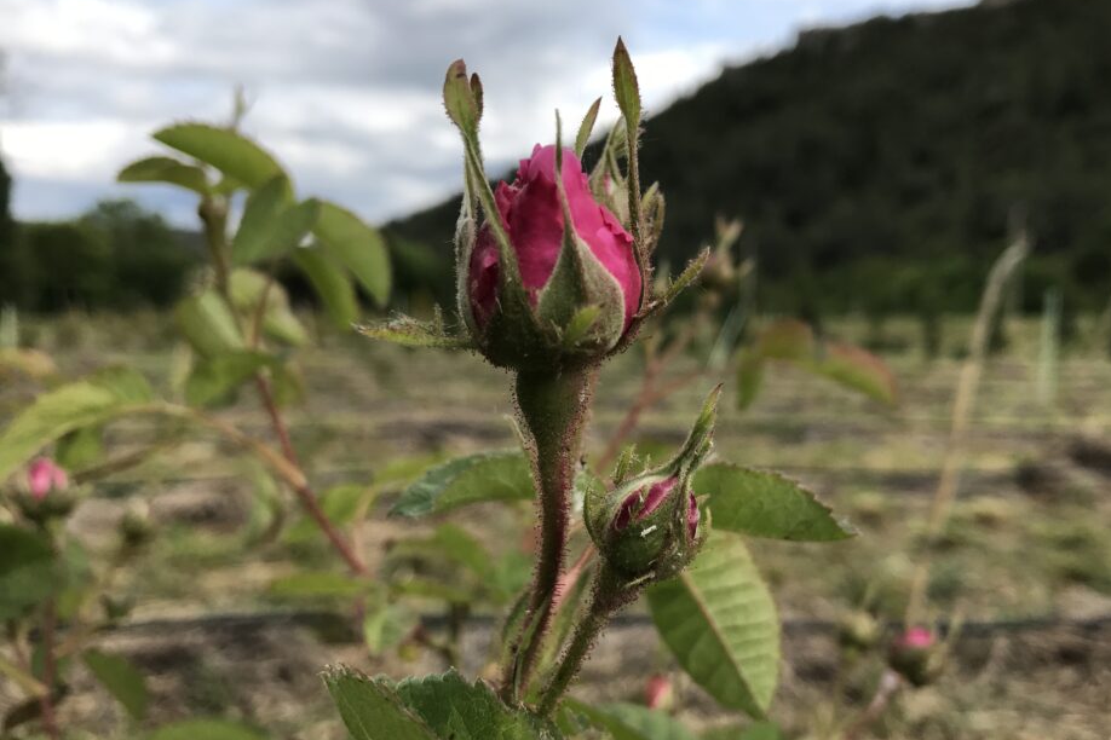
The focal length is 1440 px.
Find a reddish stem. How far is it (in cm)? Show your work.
Location: (304, 489)
Edges: (257, 377), (358, 576)
Size in the image = √((358 - 257)² + (576 - 377)²) = 223 px
Actual size ≈ 5.6 cm
Distance from the camera = focal length · actual size / size in the image = 1440 · 5.6 / 223 = 36.2 cm
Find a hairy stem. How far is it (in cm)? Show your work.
Location: (556, 496)
Edges: (513, 701), (565, 370)
Size in the image = √((565 - 513)² + (701 - 370)²) = 335 px
Actual size ≈ 5.0 cm
Distance from the camera = focal length · actual size / size in the image = 1440 · 5.0 / 335 = 21.5 cm
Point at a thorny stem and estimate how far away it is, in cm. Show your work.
Location: (269, 397)
Edges: (202, 203), (358, 576)
Size in the image = √((358 - 202)² + (576 - 203)²) = 404 px
Actual size ≈ 10.0 cm
Distance from the camera = focal length · actual size / size in the image = 1440 · 10.0 / 404 = 35.6 cm
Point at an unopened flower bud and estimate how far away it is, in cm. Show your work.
Location: (655, 509)
Edges: (615, 571), (717, 388)
Size in the image = √((717 - 615)² + (571 - 388)²) = 210 px
Actual size ≈ 3.0 cm
Distance from the camera = focal length · actual size / size in the image = 1440 · 3.0 / 210 = 20.6 cm
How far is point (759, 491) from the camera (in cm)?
24.3
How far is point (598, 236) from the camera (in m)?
0.207
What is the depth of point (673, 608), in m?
0.281
